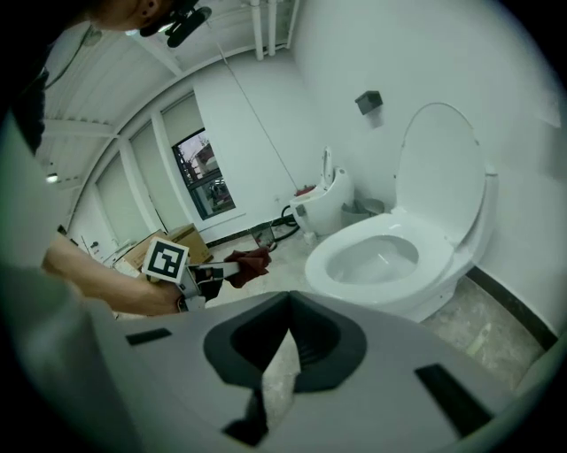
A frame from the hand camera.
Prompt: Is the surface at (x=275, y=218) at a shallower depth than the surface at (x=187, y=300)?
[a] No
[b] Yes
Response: [a]

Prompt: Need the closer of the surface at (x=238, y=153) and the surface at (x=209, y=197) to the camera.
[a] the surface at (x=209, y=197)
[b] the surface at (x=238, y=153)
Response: [b]

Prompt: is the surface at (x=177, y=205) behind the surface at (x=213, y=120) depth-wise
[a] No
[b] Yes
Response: [b]

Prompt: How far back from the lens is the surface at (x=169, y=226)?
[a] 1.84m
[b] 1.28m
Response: [a]

